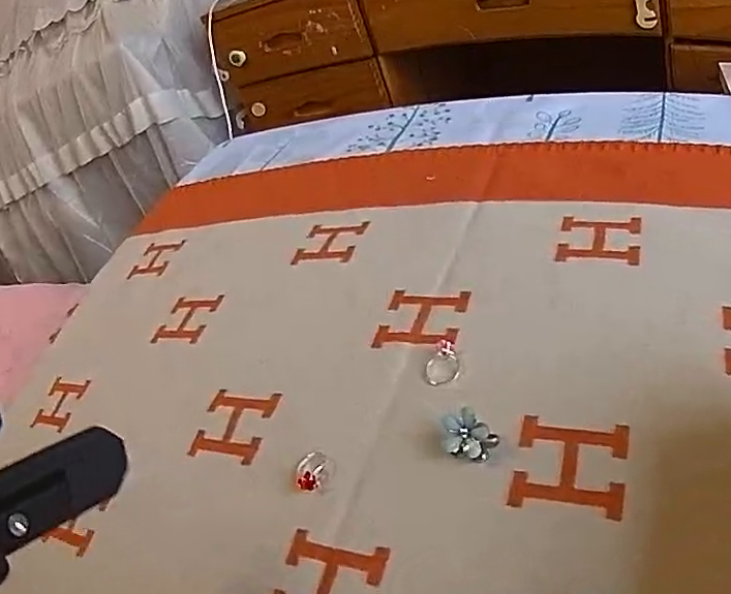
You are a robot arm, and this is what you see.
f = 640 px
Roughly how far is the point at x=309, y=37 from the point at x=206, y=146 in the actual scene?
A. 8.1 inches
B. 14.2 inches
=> B. 14.2 inches
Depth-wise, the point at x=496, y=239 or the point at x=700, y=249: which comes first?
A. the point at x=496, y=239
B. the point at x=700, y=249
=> B. the point at x=700, y=249
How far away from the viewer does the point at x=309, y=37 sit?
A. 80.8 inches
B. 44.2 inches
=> B. 44.2 inches
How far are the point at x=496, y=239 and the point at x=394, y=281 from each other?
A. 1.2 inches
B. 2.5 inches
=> B. 2.5 inches
